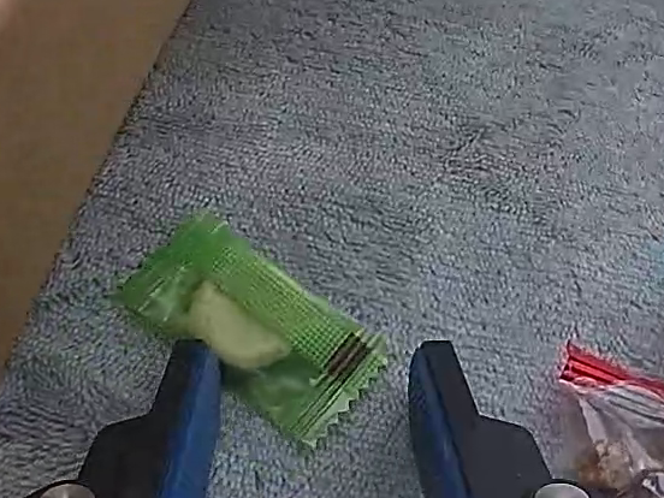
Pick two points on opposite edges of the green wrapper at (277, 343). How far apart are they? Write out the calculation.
True size ≈ 4.6 cm
Edge pixels: (158, 250), (352, 402)
Size in the image = sqrt((352 - 158)^2 + (402 - 250)^2) = 246 px
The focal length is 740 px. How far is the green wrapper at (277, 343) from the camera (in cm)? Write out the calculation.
Distance from the camera = focal length * true size / size in the image = 740 * 4.6 / 246 = 13.8 cm
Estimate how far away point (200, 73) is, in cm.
16.6
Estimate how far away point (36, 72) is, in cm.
10.2
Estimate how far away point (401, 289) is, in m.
0.14
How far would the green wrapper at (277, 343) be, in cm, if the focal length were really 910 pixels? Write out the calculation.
Distance from the camera = focal length * true size / size in the image = 910 * 4.6 / 246 = 17.0 cm
